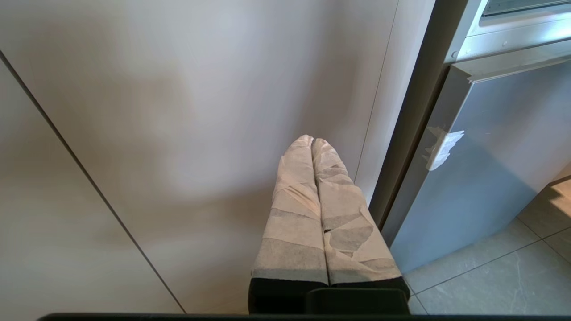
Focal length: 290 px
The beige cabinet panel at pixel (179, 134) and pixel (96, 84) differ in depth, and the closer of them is pixel (96, 84).
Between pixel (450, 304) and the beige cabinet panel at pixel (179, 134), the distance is 1039 millimetres.
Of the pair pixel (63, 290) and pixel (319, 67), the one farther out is pixel (63, 290).
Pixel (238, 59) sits 370 millimetres from the camera.
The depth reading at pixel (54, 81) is 312 millimetres.
